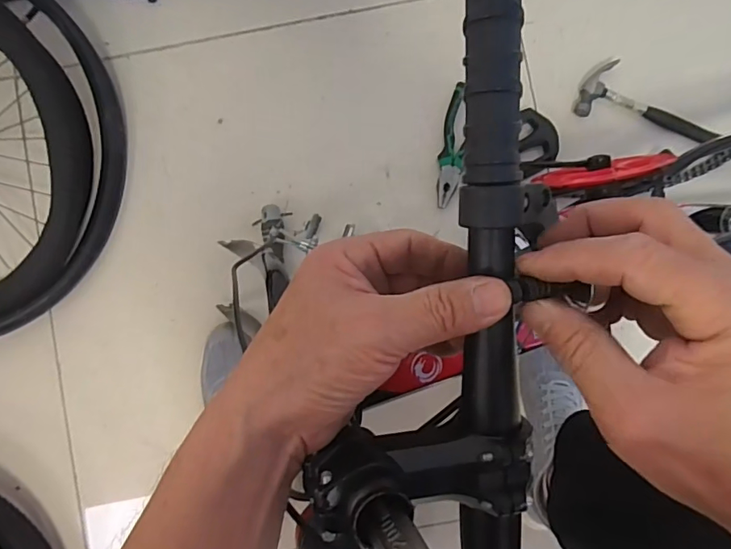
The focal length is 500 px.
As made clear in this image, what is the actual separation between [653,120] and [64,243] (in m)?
0.904

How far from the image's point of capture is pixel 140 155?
2.551 ft

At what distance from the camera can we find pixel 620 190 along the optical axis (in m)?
0.629

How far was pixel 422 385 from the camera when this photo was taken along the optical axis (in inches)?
13.79

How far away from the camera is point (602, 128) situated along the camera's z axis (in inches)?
30.21

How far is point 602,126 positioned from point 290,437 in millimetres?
730

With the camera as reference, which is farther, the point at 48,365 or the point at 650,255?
the point at 48,365

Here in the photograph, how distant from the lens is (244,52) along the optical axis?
0.773m

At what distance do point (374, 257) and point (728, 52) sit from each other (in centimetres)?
79.8

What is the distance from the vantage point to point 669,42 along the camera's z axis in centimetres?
76.9

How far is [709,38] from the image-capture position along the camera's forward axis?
2.485ft

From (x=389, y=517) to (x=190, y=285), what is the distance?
2.057 feet

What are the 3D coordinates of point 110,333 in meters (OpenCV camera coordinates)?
(-0.413, 0.095, 0.793)

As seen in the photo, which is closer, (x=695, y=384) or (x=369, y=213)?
(x=695, y=384)

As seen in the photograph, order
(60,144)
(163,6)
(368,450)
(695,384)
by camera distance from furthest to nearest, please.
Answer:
(163,6) → (60,144) → (368,450) → (695,384)

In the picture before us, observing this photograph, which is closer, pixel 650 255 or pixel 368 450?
pixel 650 255

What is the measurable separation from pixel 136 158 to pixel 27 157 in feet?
0.581

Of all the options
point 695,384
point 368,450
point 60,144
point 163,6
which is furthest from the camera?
point 163,6

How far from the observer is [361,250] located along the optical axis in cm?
25.4

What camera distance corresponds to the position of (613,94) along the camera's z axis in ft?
2.461

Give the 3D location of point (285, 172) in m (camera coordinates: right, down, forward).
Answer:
(-0.127, -0.161, 0.780)

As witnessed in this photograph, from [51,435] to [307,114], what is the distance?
2.197 feet

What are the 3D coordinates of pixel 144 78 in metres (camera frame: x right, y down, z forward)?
(-0.348, -0.307, 0.767)
